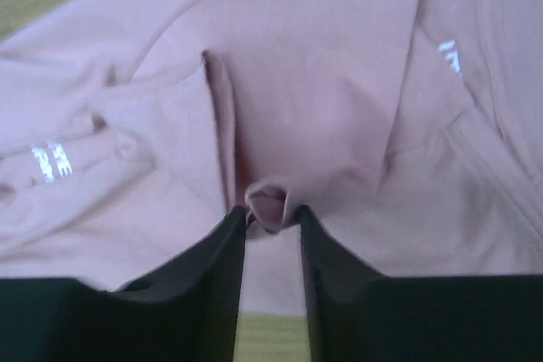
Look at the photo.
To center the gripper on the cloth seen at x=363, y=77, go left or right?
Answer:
Right.
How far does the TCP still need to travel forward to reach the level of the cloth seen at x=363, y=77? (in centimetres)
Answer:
7.6 cm.
